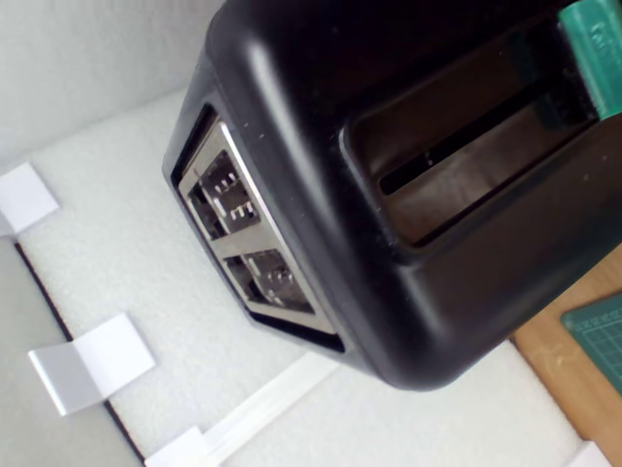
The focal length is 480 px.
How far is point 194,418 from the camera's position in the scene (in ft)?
1.691

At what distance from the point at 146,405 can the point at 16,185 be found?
293mm

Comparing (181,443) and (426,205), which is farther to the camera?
(181,443)

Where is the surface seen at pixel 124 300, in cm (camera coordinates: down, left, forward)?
(7.5, 20.9, 54.5)

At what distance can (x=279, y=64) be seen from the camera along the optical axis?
184 millimetres

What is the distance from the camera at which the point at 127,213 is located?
577mm

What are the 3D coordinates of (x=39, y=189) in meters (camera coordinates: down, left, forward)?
(-0.050, 0.313, 0.569)

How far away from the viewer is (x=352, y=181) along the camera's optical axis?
18.9cm

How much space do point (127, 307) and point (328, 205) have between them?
0.421 meters

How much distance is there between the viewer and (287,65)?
0.603 feet

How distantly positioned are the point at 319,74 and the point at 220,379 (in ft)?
1.388

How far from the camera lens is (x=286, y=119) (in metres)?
0.186

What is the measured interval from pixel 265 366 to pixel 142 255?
192 millimetres

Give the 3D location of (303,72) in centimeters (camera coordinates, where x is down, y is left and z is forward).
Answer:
(-6.1, 0.3, 18.4)

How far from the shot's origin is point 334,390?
53.9 cm

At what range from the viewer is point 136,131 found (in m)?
0.606

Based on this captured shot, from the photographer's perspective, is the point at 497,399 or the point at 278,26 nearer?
the point at 278,26

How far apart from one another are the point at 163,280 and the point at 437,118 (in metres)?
0.433

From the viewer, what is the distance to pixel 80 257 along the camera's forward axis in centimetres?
55.4

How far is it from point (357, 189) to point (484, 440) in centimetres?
46.7

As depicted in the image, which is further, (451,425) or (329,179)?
(451,425)
